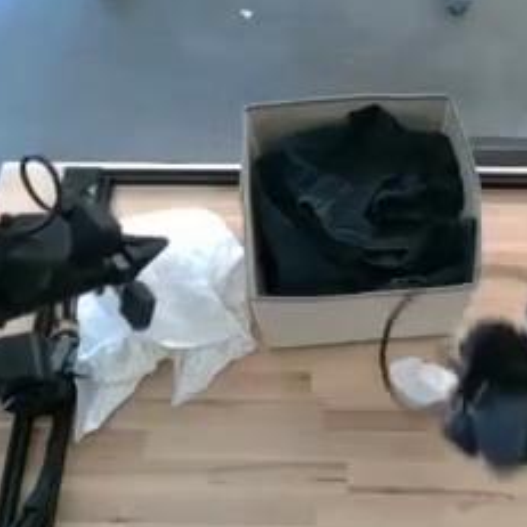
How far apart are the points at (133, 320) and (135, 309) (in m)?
0.020
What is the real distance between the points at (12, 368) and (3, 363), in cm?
1.2
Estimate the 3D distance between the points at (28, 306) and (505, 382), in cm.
49.5
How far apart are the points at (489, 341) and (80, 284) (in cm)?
44.4
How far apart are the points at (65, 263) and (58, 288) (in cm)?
2.8
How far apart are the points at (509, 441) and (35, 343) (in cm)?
63.7
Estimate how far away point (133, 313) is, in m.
0.794
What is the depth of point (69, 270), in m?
0.778
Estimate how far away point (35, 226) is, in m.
0.705
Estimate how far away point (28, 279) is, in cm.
71.2
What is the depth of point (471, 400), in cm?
73.7
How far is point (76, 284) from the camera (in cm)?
79.2
